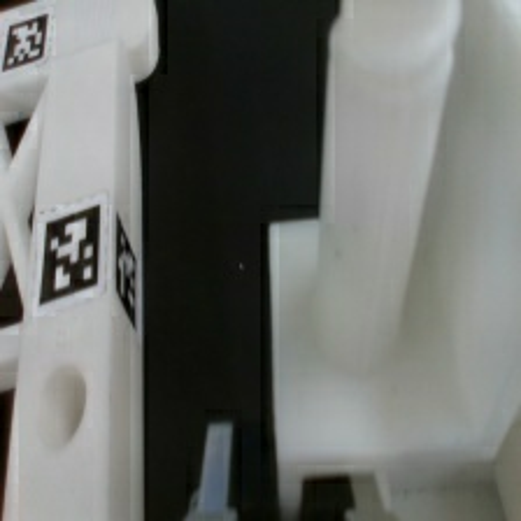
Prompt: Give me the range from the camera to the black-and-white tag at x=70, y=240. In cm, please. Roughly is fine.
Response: 13 cm

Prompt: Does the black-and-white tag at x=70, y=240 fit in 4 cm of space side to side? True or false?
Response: True

